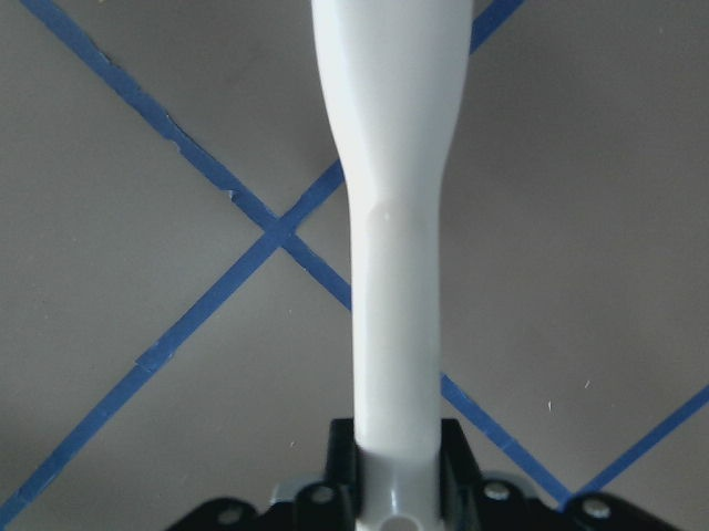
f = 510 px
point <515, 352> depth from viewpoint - 11 inches
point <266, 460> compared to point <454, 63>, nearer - Point <454, 63>
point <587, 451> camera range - 12 inches
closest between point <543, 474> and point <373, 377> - Point <373, 377>
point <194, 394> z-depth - 11 inches
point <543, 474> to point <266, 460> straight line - 6 inches
